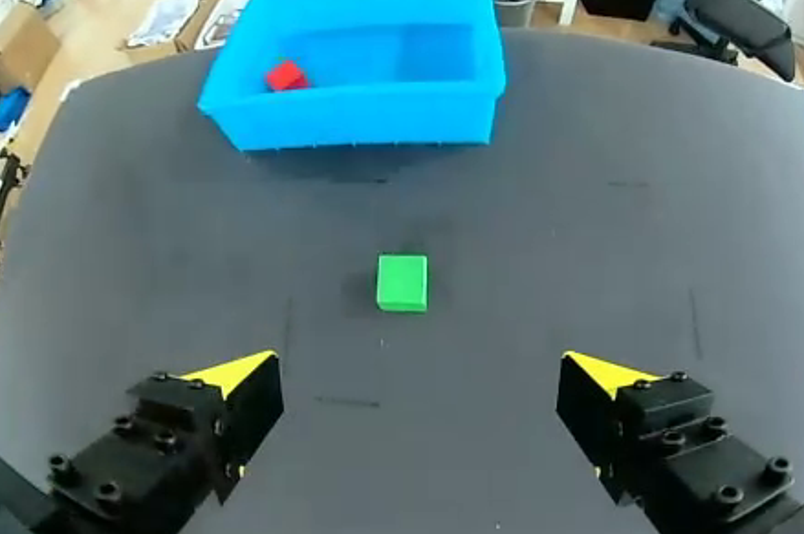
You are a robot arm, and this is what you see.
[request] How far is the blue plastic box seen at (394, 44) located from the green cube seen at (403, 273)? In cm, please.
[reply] ~23.4 centimetres
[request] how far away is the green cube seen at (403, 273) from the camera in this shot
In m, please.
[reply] ~0.230 metres
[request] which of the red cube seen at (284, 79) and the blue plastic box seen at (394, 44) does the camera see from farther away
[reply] the blue plastic box
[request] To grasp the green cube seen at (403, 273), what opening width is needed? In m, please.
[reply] ~0.028 metres
